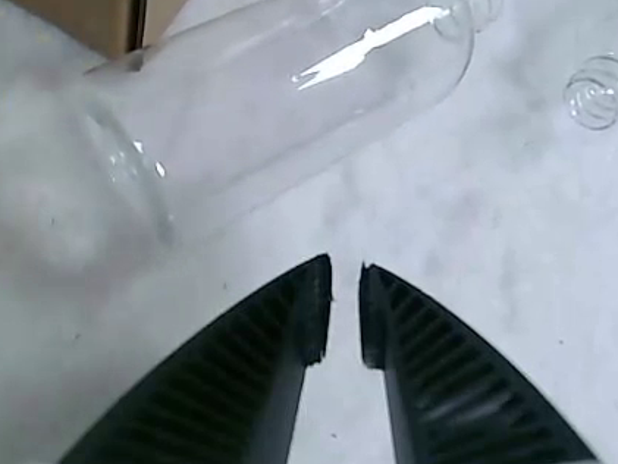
What's the length of the vector from the surface at (310, 226) to the bare bottle located at (295, 91)? I need it in centimetres.
4.0
What's the length of the vector from the surface at (474, 71) to the surface at (358, 392)? I need it in centimetres.
10.9
What's the length of the vector from the surface at (99, 193) to the surface at (360, 213)? I need it in centimetres.
6.7
